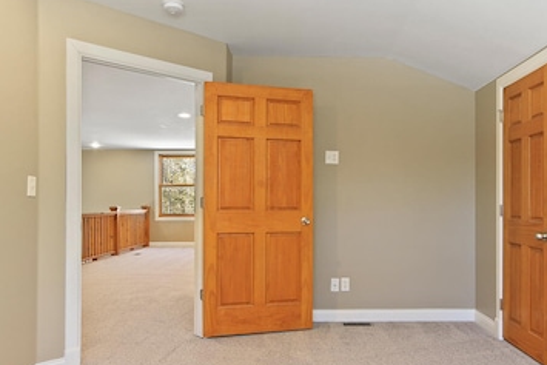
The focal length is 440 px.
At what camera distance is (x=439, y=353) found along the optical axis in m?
2.92

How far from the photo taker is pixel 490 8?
254 cm

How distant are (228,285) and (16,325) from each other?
1395 mm

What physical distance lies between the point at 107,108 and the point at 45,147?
397cm

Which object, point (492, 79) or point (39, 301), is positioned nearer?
point (39, 301)

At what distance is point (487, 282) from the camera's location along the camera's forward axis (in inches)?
137

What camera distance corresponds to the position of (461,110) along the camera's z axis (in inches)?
149

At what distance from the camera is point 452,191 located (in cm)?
376

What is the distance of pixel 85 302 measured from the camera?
15.4ft

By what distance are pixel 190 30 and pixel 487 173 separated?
2.58 m

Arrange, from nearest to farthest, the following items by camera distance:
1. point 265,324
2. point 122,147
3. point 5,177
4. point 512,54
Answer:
point 5,177 < point 512,54 < point 265,324 < point 122,147

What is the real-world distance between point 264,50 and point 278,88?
45 centimetres

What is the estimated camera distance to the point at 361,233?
3.81m

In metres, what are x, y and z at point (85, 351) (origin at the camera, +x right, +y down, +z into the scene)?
(-1.29, 1.18, 3.12)

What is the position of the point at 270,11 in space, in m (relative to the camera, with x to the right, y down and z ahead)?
(-0.01, -1.14, 3.02)

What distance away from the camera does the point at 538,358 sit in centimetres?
269

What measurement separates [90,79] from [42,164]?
2668 mm

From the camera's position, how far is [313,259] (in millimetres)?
3719

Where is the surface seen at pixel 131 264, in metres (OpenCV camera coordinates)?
(-2.37, 1.40, 7.66)

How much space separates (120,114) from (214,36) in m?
3.86

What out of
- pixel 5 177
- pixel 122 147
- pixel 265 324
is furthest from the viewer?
pixel 122 147

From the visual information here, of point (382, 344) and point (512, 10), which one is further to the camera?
point (382, 344)

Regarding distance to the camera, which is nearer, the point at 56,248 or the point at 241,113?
the point at 56,248
